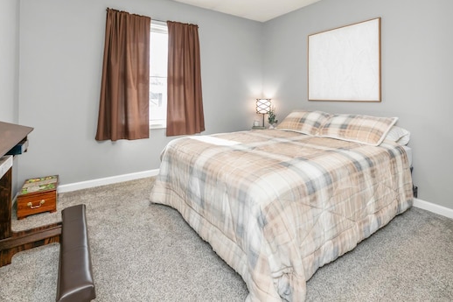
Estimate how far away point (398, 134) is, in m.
2.69
